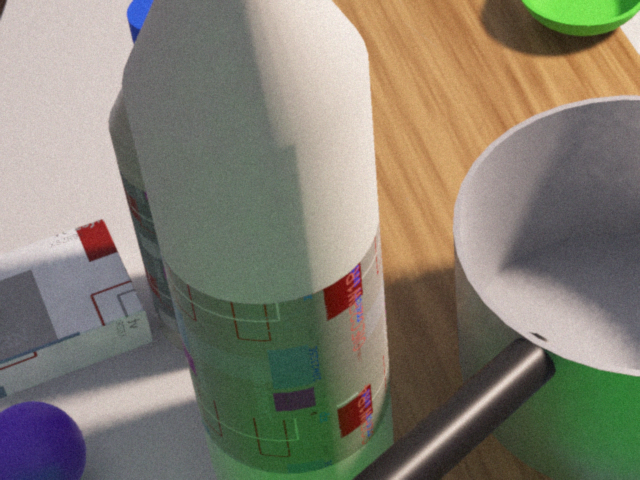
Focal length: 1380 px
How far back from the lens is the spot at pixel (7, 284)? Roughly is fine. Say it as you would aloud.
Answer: Seventy-one centimetres.
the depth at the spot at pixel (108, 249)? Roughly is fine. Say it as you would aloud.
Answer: Seventy-two centimetres.
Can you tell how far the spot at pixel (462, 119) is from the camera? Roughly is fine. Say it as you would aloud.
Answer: Eighty centimetres.
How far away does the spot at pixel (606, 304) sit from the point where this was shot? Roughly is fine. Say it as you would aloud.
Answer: Seventy centimetres.
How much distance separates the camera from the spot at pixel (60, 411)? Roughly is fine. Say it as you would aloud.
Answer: Sixty-three centimetres.
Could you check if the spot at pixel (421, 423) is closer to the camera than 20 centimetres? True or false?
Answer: False.
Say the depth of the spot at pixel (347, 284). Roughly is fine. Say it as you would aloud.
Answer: Fifty-three centimetres.
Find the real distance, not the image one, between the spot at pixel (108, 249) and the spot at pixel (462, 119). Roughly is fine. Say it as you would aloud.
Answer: Twenty-two centimetres.
